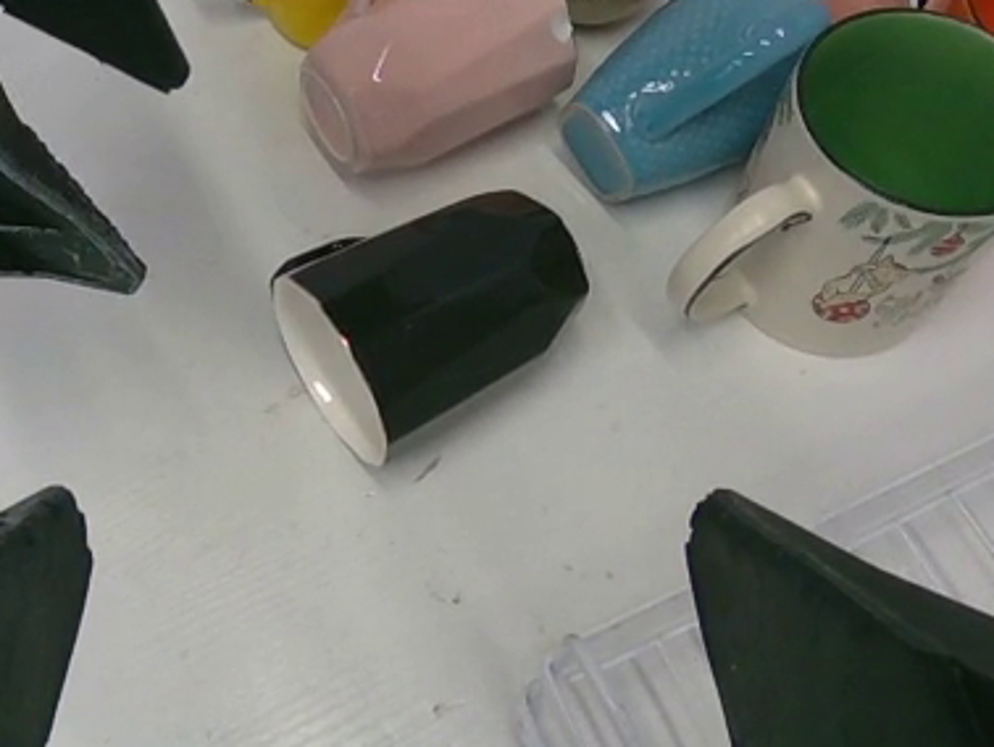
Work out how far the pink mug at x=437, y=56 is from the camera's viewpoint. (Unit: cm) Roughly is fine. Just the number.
44

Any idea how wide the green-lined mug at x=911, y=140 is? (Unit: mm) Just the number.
92

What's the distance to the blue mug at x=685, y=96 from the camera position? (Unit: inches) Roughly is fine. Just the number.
17

